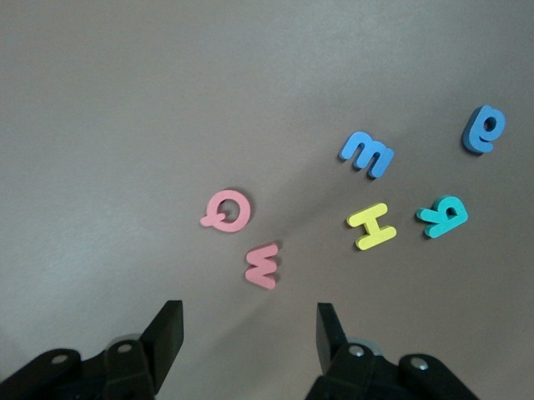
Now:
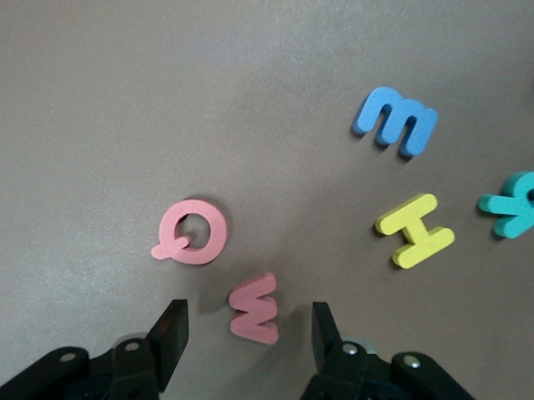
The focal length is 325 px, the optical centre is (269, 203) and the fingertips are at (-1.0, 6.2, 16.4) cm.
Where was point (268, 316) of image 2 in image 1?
[270, 270]
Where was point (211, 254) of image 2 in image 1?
[238, 226]
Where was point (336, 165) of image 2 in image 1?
[325, 178]
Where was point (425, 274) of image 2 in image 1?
[375, 255]
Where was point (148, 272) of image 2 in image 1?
[196, 233]
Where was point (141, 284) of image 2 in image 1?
[190, 241]
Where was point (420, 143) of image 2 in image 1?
[381, 170]
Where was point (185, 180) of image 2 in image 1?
[226, 176]
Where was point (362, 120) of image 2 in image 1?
[345, 151]
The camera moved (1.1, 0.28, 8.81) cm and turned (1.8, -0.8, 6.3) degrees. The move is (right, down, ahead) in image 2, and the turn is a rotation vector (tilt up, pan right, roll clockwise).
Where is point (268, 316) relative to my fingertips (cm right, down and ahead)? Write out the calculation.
Match in image 1: (270, 270)
Lens distortion: small
Corrected for the turn = (270, 270) rotated by (-1.8, 0.8, -6.3) degrees = (283, 280)
Shift in y = 280 − 316 = -36 px
Pixels from centre = 280 − 203 = 77 px
Depth = (focal length × move down − pixels from centre × move ahead) / shift = (325 × 0.28 − 77 × 8.81) / (-36) = (91 − 678.37) / (-36) = -587.37 / (-36) = 16.3 cm
Right of the camera = (x − centre x) × depth / focal length = (268 − 269) × 16.3 / 325 = -0.1 cm
Down from the camera = (y − centre y) × depth / focal length = (316 − 203) × 16.3 / 325 = 5.7 cm
Offset = (right, down, depth) − fingertips = (-0.1, 5.7, 16.3) − (-1.0, 6.2, 16.4) = (0.9, -0.5, -0.1) cm
Would closing now pinch that exact spot? yes
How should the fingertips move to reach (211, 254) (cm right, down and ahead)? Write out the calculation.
Match in image 1: (238, 226)
Lens distortion: small
Corrected for the turn = (238, 226) rotated by (-1.8, 0.8, -6.3) degrees = (246, 239)
Shift in x = 246 − 211 = 35 px
Pixels from centre = 246 − 269 = -23 px
Depth = (focal length × move right − pixels from centre × move ahead) / shift = (325 × 1.1 − (-23) × 8.81) / 35 = (357.5 − (-202.63)) / 35 = 560.13 / 35 = 16.0 cm
Right of the camera = (x − centre x) × depth / focal length = (211 − 269) × 16.0 / 325 = -2.9 cm
Down from the camera = (y − centre y) × depth / focal length = (254 − 203) × 16.0 / 325 = 2.5 cm
Offset = (right, down, depth) − fingertips = (-2.9, 2.5, 16.0) − (-1.0, 6.2, 16.4) = (-1.9, -3.7, -0.4) cm
Would closing now pinch that exact spot? no
